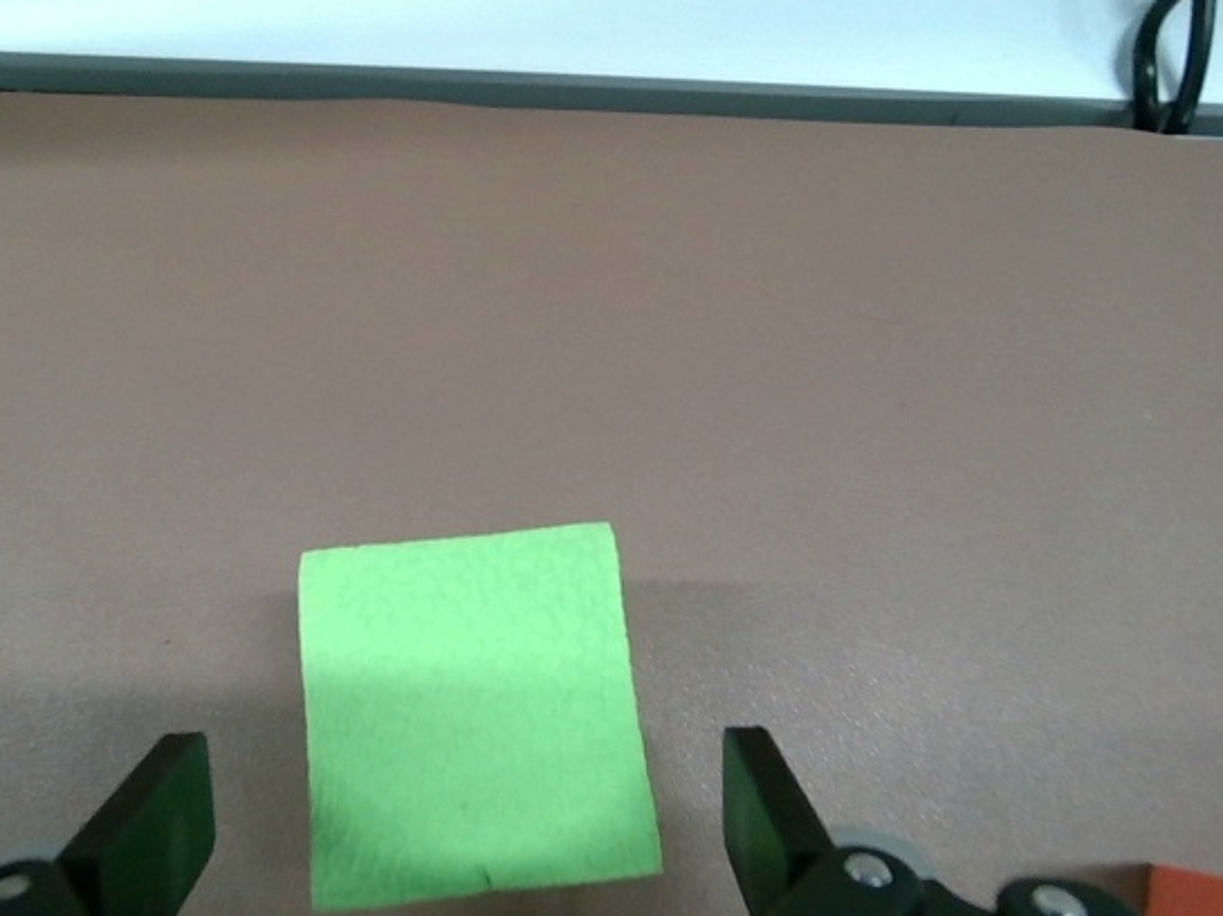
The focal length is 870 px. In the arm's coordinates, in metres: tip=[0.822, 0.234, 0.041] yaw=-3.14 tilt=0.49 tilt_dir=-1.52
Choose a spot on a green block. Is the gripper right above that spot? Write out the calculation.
Green block: pixel (472, 721)
Where the gripper would land: (469, 744)
Error right in the image ≈ 0.002 m
Error up in the image ≈ 0.003 m
Image right, in the arm's axes = (cos(yaw), sin(yaw)) = (cos(-3.14), sin(-3.14)) = (-1.000, -0.002)
Image up, in the arm's axes = (-sin(yaw), cos(yaw)) = (0.002, -1.000)
Move = error right * image right + error up * image up = 0.002 * (-1.000, -0.002) + 0.003 * (0.002, -1.000) = (-0.002, -0.003) m
Target = tip + move = (0.822, 0.234) + (-0.002, -0.003) = (0.820, 0.231) m
Distance to move = sqrt((-0.002)^2 + (-0.003)^2) = 0.004 m
Lined up (within 0.02 m)? 0.004 < 0.02, so yes
